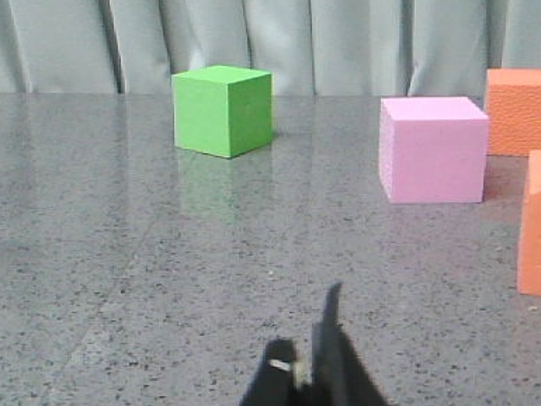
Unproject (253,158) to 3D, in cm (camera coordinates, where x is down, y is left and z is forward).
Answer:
(-3.7, 1.4, 56.2)

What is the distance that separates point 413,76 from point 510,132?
0.696 ft

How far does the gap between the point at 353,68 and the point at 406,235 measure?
37.9 cm

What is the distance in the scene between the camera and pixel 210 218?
44.6cm

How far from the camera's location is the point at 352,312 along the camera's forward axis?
0.332 meters

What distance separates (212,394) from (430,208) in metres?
0.229

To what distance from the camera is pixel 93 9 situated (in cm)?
75.7

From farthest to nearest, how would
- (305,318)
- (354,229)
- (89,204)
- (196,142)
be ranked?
(196,142), (89,204), (354,229), (305,318)

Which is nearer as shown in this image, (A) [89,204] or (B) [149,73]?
(A) [89,204]

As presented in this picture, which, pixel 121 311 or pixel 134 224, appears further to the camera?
pixel 134 224

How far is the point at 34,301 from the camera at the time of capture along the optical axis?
35.2 cm

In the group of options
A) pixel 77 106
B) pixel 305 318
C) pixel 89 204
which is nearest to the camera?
pixel 305 318

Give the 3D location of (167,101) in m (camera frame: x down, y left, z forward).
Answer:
(-0.109, 0.110, 0.748)

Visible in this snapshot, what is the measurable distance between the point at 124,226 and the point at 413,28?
1.412 feet

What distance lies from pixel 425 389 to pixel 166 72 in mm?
584

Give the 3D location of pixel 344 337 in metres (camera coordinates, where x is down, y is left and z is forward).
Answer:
(0.022, -0.012, 0.112)

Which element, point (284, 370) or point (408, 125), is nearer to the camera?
point (284, 370)

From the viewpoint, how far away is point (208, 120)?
563 millimetres

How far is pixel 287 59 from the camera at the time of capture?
2.501ft

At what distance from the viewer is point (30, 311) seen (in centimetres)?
34.3

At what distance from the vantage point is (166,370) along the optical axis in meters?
0.294

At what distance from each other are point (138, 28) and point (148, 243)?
41.5cm

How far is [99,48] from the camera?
773mm
